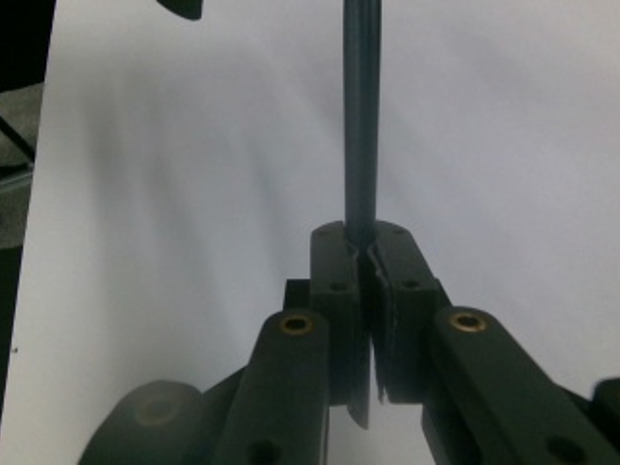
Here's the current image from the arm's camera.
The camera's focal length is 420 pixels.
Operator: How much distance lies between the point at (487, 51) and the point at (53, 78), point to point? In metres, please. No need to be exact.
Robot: 0.30 metres
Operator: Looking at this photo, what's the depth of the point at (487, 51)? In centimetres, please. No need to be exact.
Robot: 27 centimetres
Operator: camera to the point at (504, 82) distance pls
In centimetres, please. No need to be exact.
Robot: 25 centimetres
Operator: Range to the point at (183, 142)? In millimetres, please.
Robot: 247 millimetres
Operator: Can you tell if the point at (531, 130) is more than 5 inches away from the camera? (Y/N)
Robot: Y
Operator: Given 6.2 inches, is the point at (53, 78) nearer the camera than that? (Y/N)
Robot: N
